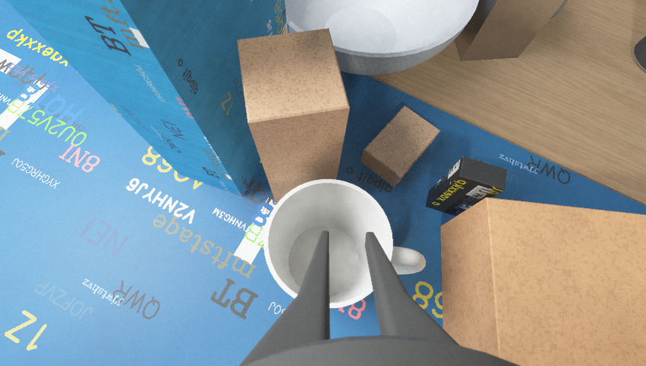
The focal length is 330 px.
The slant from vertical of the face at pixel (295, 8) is 44 deg.
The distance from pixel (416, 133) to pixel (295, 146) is 0.15 m.
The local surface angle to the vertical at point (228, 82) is 0 deg.
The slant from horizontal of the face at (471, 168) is 0 deg.
